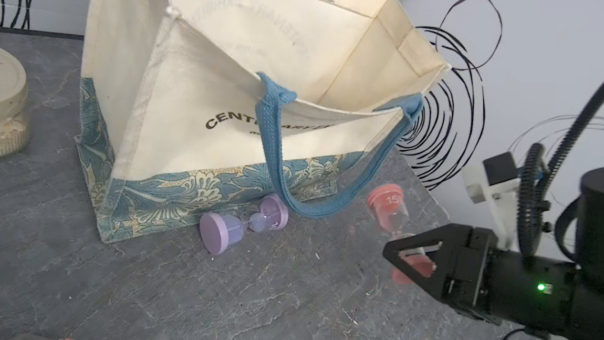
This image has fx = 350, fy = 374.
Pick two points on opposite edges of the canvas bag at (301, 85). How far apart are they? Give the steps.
Physical size ≈ 31.3 cm
Edges: (82, 62), (421, 99)
Size in the image = √((421 - 82)² + (99 - 62)²) = 341 px
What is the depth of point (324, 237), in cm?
48.9
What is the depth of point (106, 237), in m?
0.34
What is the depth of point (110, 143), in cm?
30.8
